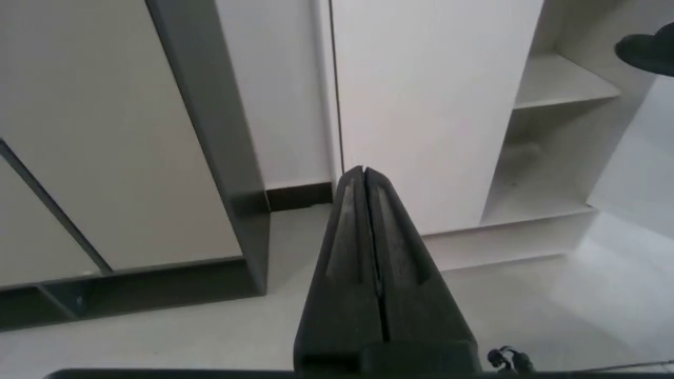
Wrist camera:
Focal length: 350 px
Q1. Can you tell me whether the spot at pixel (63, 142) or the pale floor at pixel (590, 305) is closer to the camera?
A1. the spot at pixel (63, 142)

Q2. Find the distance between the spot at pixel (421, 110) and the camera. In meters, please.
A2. 0.449 m

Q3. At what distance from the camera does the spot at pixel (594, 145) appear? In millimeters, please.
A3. 601 mm

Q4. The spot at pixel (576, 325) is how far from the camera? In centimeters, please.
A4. 61.6 cm

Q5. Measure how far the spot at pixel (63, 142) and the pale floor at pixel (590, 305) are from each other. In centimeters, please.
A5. 89.0 cm

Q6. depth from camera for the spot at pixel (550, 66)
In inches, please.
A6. 24.6 in

